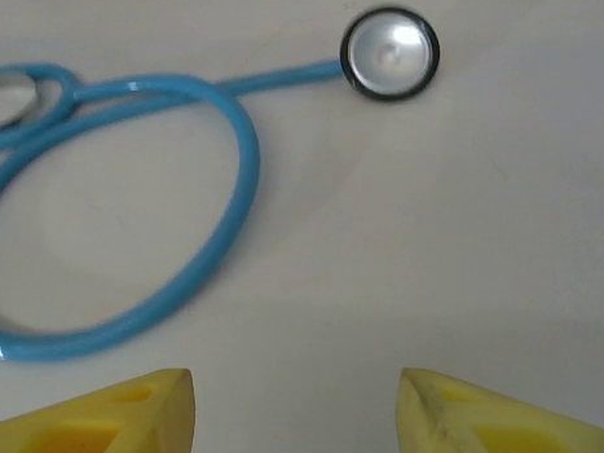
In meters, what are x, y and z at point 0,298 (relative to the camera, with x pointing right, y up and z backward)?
(-0.113, -0.027, -0.186)

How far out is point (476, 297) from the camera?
0.172m

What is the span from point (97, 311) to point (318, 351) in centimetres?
8.0

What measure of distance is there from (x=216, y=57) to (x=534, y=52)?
0.533 feet

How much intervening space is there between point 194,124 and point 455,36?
14.3cm

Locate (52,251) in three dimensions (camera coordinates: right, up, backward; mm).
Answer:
(-99, -10, -198)

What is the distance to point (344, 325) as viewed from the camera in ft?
0.556

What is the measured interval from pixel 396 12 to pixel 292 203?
10.8 centimetres

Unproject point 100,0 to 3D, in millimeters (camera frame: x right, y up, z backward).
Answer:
(-131, 146, -320)

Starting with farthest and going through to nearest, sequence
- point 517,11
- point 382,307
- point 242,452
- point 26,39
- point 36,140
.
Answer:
point 26,39, point 517,11, point 36,140, point 382,307, point 242,452

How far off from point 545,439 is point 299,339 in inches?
4.05

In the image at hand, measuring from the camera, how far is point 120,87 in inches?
9.84

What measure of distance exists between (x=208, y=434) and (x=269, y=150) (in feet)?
0.391

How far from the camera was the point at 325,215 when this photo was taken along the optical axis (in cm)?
19.8

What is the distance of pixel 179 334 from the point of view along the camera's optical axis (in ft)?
0.564

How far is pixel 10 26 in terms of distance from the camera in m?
0.310

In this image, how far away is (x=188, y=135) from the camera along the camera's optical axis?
23.4 centimetres

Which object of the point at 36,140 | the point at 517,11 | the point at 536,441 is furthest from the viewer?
the point at 517,11

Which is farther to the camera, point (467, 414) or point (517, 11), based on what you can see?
point (517, 11)

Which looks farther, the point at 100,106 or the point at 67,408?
the point at 100,106

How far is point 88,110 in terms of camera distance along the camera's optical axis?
9.82 inches

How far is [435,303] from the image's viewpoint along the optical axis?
17.2 centimetres
